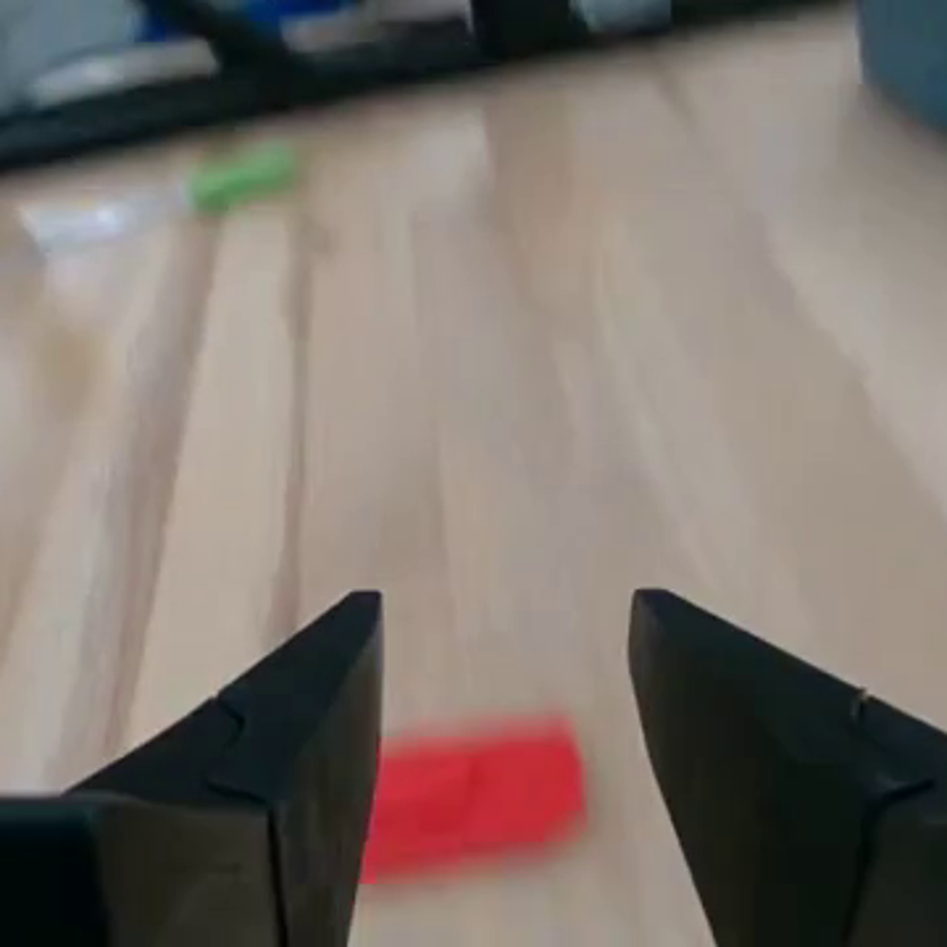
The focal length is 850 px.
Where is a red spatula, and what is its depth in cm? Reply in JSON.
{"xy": [474, 798], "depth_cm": 20.1}
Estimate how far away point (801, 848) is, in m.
0.067
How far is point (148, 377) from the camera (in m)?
0.350
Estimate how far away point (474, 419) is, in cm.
29.8
